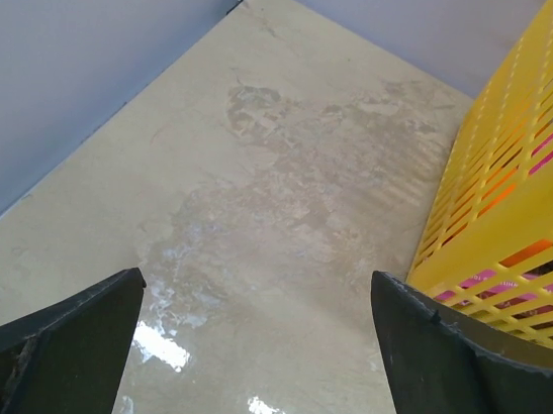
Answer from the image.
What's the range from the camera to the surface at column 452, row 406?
It's roughly 8.2 centimeters from the lens.
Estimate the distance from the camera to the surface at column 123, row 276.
Around 13.4 centimeters.
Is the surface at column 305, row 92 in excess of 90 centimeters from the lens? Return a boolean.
false
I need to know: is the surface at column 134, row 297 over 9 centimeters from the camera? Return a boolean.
true
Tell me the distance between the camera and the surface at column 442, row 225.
The camera is 32.5 centimeters from the surface at column 442, row 225.
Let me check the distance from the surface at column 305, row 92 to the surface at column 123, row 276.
Around 35.5 centimeters.
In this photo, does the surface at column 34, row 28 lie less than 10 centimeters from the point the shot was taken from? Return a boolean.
false
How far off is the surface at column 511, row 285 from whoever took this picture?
About 25.1 centimeters from the camera.
